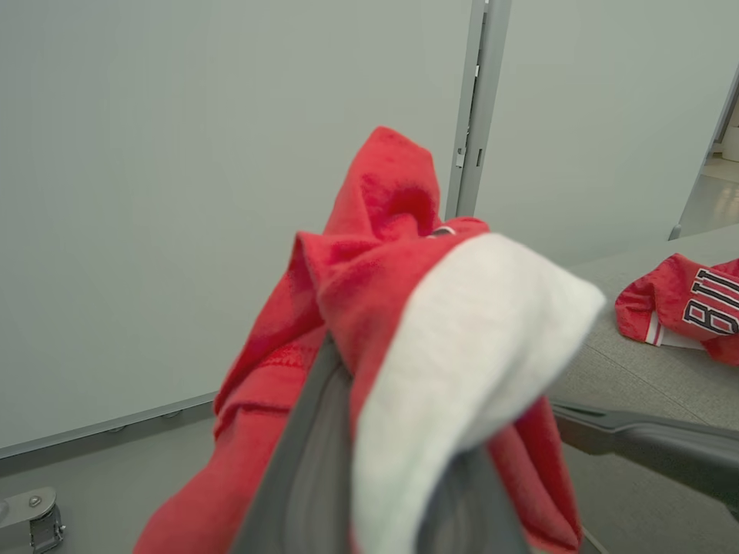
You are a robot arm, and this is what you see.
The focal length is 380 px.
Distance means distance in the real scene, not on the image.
The direct distance between pixel column 734, row 418 and pixel column 35, row 233 works out to 31.6 in.
Looking through the camera, pixel column 490, row 46 is about 25.2 in away.
The z-distance from the camera to pixel column 112, row 57 is 16.3 in.
Comparing pixel column 601, row 70 with pixel column 56, row 423, the object at greater depth is pixel column 601, row 70.
As the crow flies, pixel column 490, row 46 to pixel column 601, row 70 is 12.4 in.
Of pixel column 368, row 25 and pixel column 734, row 418, the camera is farther from pixel column 368, row 25.
The camera is separated from pixel column 35, row 233 by 17.9 in.
